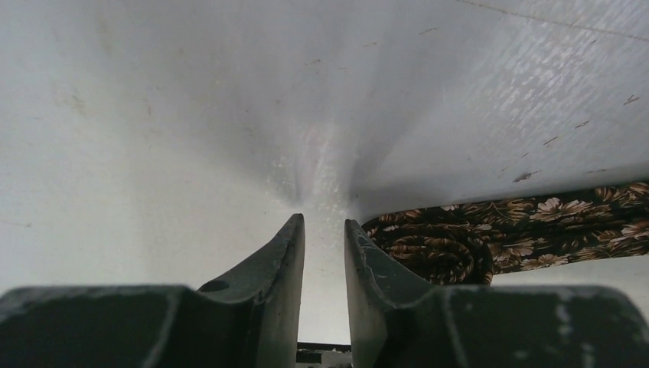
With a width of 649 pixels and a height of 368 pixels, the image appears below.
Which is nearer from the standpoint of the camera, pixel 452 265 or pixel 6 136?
pixel 6 136

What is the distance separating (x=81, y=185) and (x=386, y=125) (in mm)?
127

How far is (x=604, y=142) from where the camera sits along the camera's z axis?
127mm

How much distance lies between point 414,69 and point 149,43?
7.8 cm

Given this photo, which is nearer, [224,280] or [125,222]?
[224,280]

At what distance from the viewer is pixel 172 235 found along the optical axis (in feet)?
0.544

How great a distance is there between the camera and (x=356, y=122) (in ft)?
0.381

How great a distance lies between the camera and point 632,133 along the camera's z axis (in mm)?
124

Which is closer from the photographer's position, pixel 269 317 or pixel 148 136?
pixel 269 317

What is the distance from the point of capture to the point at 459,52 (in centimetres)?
9.8

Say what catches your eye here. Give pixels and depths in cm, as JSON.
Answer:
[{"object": "roll", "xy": [436, 245], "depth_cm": 16.6}]

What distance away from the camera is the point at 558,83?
107 mm

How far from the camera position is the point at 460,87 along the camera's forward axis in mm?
107

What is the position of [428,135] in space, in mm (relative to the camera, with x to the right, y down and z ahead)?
(37, -18, 121)

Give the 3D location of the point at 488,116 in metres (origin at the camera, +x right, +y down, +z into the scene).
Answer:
(0.057, -0.024, 0.116)

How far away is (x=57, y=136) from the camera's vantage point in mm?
117

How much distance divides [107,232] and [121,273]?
45 mm

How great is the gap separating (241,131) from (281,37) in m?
0.038
